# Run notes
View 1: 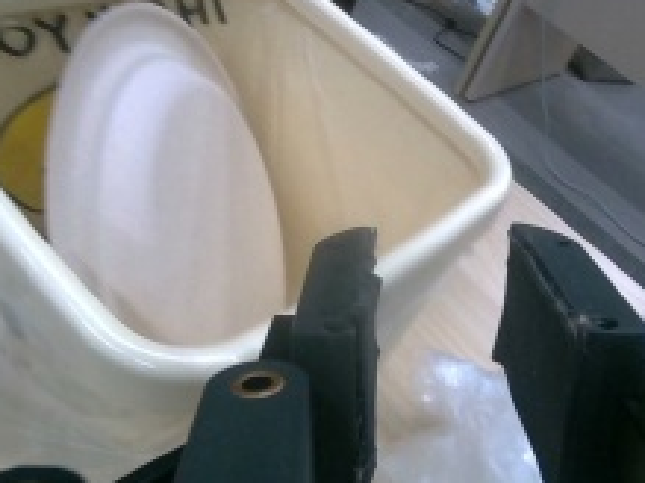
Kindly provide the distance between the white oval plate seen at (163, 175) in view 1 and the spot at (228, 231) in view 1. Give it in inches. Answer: 1.2 in
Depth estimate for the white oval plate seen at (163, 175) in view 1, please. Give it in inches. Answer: 7.8 in
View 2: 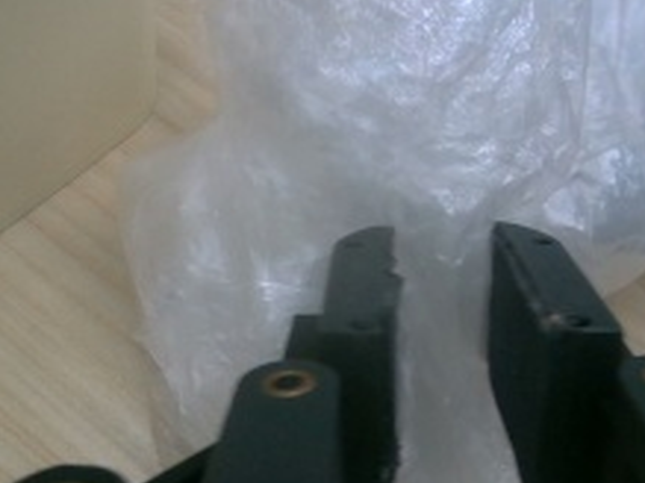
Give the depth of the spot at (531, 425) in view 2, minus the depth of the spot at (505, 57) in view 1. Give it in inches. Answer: -61.3 in
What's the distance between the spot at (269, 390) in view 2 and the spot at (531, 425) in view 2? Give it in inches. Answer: 1.3 in
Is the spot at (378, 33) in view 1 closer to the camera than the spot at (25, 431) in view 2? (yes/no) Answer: no
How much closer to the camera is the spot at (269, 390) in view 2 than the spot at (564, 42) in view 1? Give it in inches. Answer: 67.9 in
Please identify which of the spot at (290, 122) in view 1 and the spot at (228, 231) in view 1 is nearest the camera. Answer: the spot at (228, 231) in view 1
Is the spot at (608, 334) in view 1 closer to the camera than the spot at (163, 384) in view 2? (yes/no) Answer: yes
